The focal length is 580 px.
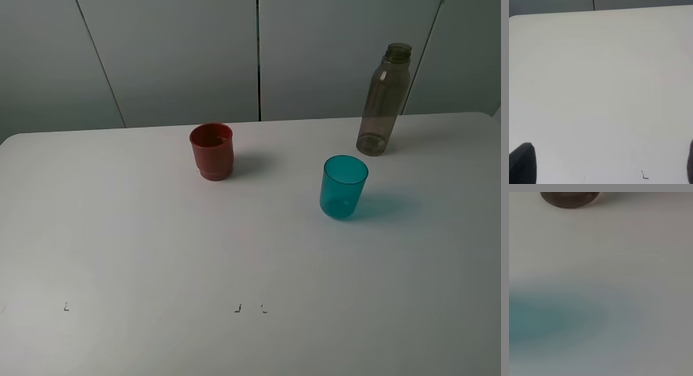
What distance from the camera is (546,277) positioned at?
1.591 feet

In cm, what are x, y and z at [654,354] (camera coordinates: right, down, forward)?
(3.9, 5.2, 43.3)

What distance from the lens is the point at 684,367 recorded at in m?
0.426

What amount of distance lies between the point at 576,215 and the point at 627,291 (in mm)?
102

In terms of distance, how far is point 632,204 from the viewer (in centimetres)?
54.6

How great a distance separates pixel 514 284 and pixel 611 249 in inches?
3.60

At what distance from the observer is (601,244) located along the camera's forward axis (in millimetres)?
511

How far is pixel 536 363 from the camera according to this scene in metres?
0.427

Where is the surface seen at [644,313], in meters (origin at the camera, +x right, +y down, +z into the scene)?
(0.034, 0.023, 0.459)

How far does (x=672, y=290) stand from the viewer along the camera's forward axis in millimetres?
476

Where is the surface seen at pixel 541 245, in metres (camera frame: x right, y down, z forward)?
(-0.052, -0.034, 0.510)

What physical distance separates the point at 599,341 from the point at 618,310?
1.32 inches

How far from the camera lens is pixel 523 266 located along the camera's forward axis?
493 mm

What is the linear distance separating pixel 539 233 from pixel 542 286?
0.065 metres

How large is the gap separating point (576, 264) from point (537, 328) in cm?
7.4

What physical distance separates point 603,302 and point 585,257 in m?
0.053

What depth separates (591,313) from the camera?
45.9 cm

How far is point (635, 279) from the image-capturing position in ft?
1.587
